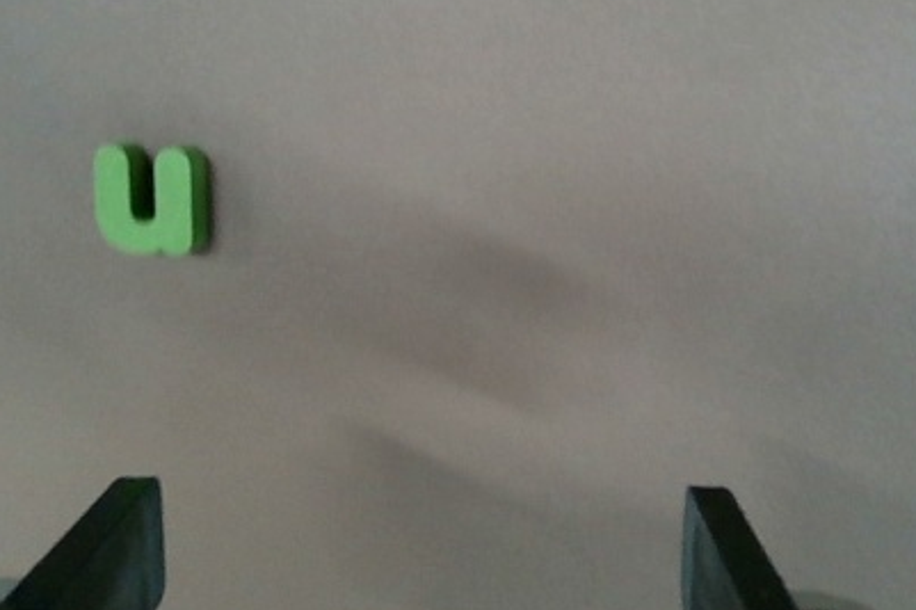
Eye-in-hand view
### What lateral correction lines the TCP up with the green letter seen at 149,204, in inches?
Left by 2.6 inches.

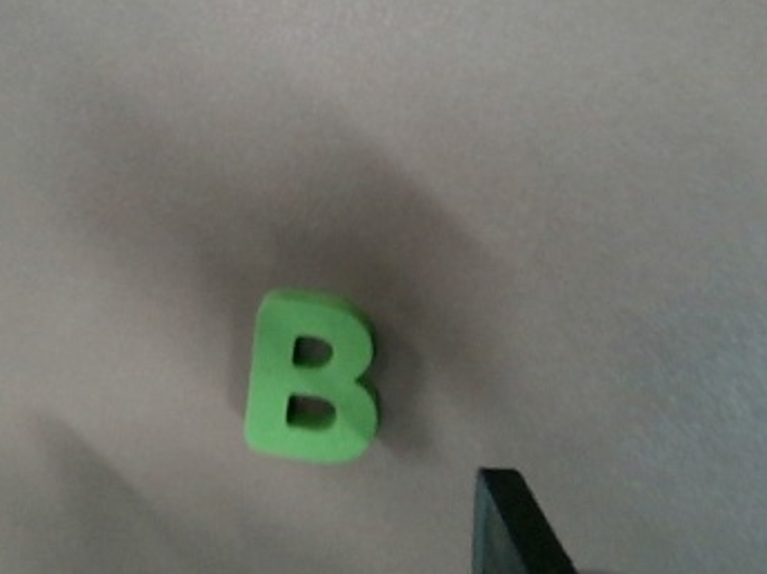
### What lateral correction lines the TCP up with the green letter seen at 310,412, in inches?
Right by 0.7 inches.

